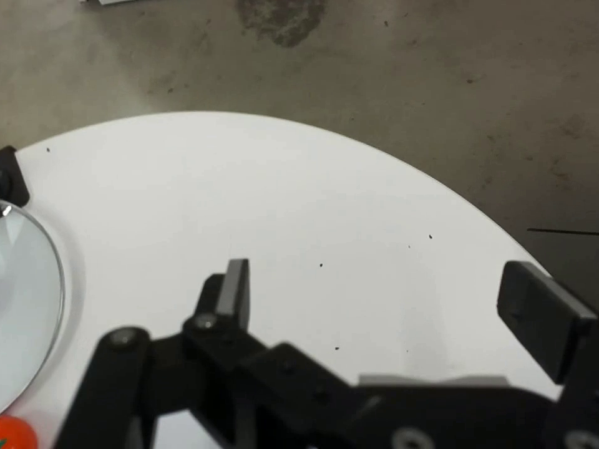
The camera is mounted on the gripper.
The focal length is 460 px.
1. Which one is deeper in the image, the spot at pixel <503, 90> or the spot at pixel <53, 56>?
It would be the spot at pixel <53, 56>.
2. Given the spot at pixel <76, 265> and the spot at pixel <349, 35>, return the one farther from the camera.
It's the spot at pixel <349, 35>.
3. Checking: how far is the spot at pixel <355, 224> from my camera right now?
Somewhere near 47.8 cm.
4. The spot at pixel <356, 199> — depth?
Maybe 48.7 cm.
